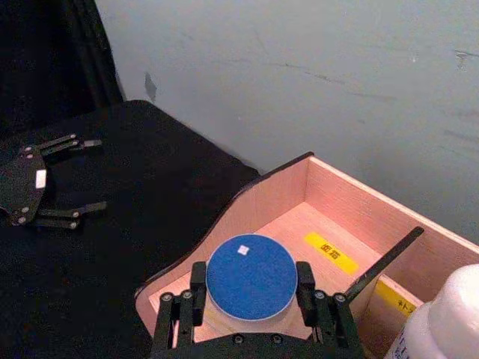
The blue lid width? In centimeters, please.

Around 4.6 centimeters.

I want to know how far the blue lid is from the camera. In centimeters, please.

Around 15.1 centimeters.

